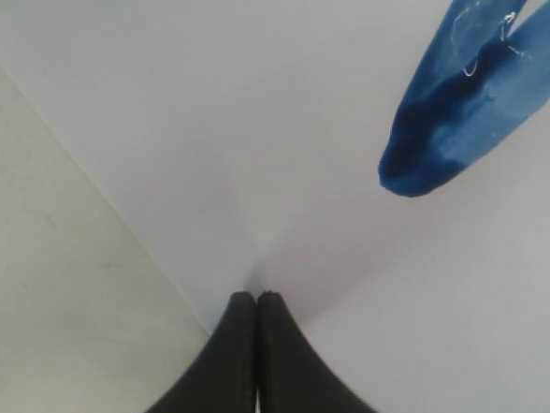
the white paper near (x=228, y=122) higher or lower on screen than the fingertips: higher
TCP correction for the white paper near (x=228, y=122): left: 1 cm, up: 5 cm
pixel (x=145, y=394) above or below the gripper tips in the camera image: below
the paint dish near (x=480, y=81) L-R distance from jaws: right: 7 cm
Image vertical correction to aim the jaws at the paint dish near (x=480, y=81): up
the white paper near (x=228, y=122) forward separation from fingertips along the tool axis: 2 cm
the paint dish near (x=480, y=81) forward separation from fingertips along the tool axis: 5 cm
